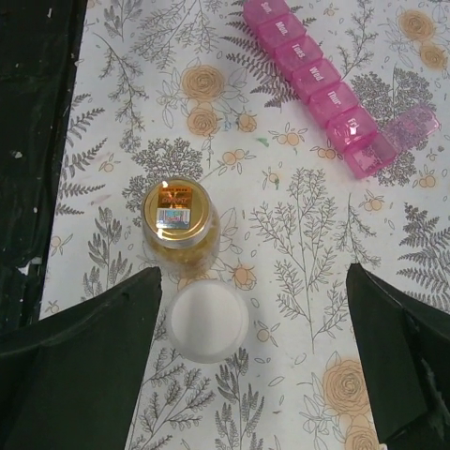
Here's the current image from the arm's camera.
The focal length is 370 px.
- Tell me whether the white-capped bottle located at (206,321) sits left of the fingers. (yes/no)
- Yes
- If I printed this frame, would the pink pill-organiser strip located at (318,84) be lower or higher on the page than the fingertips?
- In the frame, the pink pill-organiser strip located at (318,84) appears higher than the fingertips.
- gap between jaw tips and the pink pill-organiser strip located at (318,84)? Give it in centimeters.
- The fingertips are 23.6 centimeters from the pink pill-organiser strip located at (318,84).
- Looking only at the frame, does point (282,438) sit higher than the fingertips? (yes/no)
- No.
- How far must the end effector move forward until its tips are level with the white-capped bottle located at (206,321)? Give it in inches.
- Estimated 0.3 inches.
